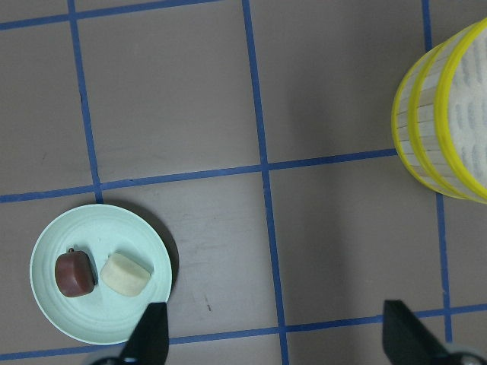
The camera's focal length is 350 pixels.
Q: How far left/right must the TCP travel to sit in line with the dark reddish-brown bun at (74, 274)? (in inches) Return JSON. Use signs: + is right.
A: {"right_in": -9.6}
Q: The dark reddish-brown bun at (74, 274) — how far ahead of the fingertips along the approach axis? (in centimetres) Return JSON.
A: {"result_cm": 30.7}
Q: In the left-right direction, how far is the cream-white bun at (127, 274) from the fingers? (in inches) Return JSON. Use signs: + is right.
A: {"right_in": -6.8}
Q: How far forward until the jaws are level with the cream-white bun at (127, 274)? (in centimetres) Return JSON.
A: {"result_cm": 30.6}
